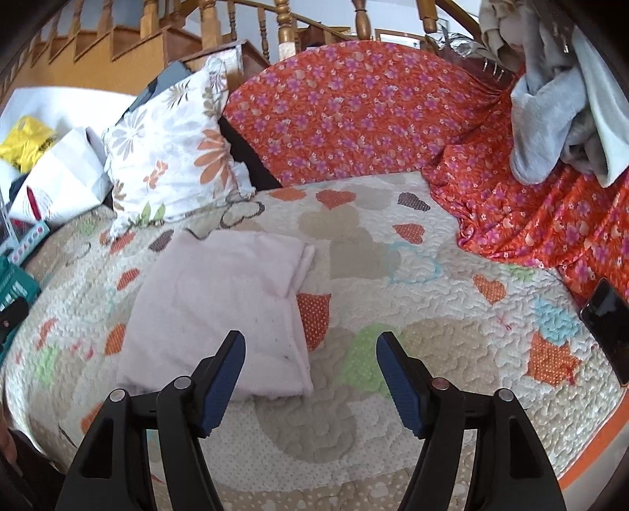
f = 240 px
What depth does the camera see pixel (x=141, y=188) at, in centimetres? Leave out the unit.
49
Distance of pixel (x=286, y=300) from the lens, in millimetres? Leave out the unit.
220
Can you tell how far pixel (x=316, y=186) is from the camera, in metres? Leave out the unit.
0.57
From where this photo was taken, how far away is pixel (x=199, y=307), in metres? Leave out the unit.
0.24
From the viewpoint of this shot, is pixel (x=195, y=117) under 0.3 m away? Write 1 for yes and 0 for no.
0
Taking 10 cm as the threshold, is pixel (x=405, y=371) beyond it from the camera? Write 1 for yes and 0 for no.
0
